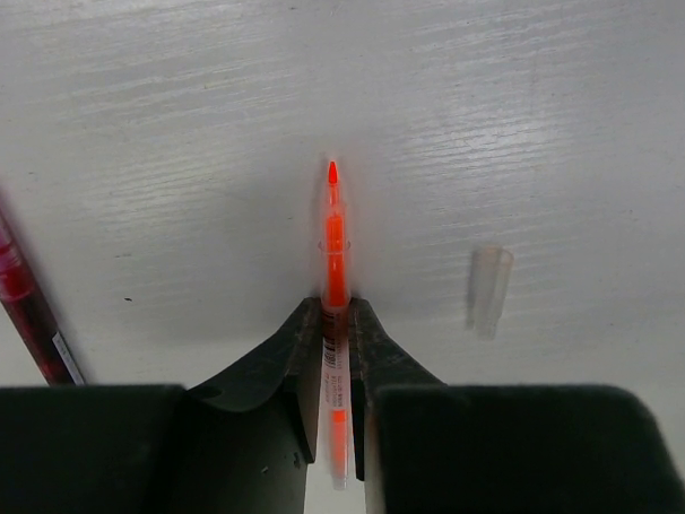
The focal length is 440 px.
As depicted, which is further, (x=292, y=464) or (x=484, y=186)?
(x=484, y=186)

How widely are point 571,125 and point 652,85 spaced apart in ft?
0.074

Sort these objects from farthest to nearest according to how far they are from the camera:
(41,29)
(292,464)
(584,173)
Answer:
(584,173) > (41,29) > (292,464)

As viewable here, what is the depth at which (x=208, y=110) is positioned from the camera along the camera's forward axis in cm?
11.6

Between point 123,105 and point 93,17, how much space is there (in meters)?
0.020

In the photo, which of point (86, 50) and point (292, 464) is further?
point (86, 50)

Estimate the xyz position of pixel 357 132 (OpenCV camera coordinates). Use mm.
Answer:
(4, -34, 120)

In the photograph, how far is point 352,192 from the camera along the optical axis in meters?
0.129

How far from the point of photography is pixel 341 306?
0.143 m

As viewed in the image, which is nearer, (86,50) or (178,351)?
(86,50)

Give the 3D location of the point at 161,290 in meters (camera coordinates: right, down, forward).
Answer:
(-0.059, 0.011, 0.144)

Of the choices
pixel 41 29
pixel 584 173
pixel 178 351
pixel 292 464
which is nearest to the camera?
pixel 292 464

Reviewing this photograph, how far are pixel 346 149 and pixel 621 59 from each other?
0.247 ft

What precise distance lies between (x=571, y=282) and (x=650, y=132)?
0.052 metres

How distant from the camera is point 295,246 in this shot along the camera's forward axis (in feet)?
0.451

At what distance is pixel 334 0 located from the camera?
4.10 inches

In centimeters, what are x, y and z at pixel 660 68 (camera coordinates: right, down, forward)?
(8.4, -5.0, 11.4)

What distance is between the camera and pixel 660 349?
166 mm

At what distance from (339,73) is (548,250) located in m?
0.086

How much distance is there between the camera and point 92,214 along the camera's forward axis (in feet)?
0.426

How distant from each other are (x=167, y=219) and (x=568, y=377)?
6.21 inches

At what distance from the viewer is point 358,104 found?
0.382 feet

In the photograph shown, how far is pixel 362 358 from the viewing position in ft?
0.300
